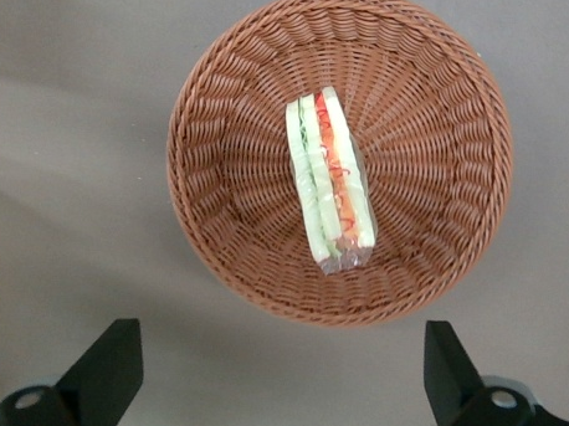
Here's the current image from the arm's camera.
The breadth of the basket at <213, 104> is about 29.2 centimeters.
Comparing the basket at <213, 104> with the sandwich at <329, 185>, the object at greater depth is the basket.
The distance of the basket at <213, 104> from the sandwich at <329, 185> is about 13.6 centimeters.
